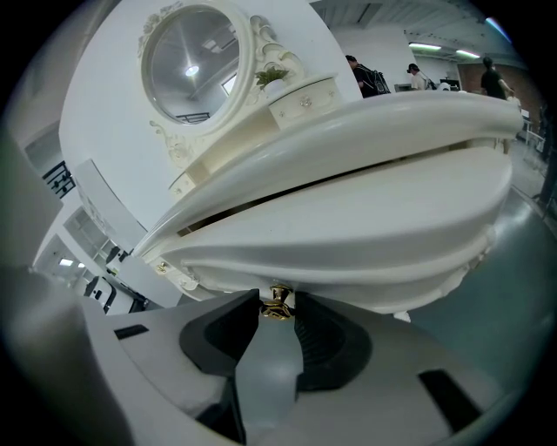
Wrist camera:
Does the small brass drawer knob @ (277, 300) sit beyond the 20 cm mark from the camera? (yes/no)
no
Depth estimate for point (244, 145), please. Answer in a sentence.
Relative to the camera, point (244, 145) sits at a depth of 40.2 cm.
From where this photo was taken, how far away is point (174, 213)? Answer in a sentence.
The camera sees point (174, 213) at a depth of 14.2 cm.
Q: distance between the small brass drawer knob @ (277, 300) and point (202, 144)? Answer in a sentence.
The straight-line distance between the small brass drawer knob @ (277, 300) and point (202, 144) is 60.8 cm.
